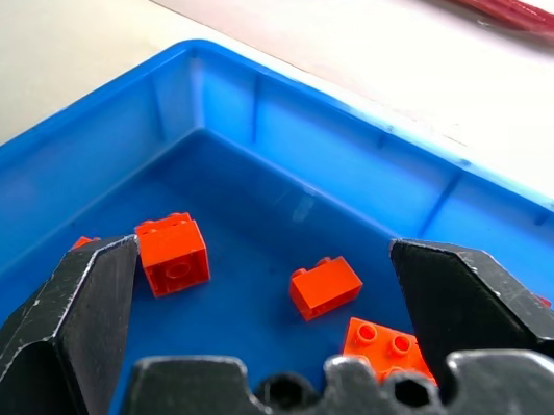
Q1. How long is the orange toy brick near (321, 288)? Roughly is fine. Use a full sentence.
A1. The span of the orange toy brick near (321, 288) along its longest direction is 3 centimeters.

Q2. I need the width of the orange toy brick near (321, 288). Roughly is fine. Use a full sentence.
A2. The orange toy brick near (321, 288) measures 2 centimeters across.

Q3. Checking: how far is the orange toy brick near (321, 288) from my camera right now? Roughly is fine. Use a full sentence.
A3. The orange toy brick near (321, 288) is at a depth of 20 centimeters.

